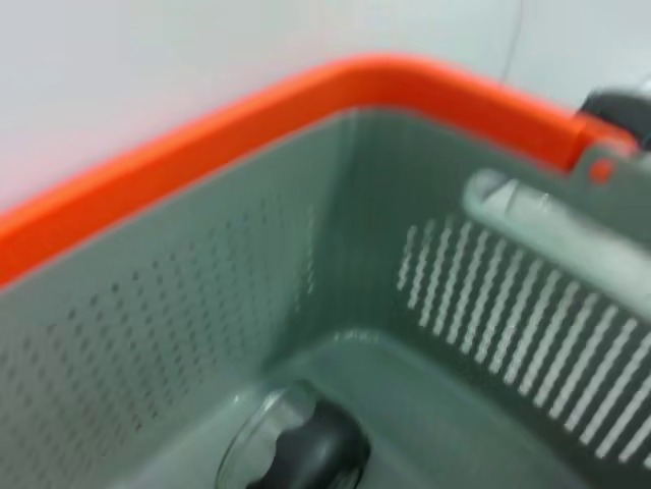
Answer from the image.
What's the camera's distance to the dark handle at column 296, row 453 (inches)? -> roughly 12.0 in
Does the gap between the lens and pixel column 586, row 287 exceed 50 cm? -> no
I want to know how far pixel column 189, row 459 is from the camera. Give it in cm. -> roughly 36.5 cm
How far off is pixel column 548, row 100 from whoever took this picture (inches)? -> roughly 20.5 in
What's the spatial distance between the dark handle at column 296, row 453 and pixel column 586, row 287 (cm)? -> roughly 16.1 cm
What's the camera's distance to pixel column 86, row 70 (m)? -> roughly 0.225 m
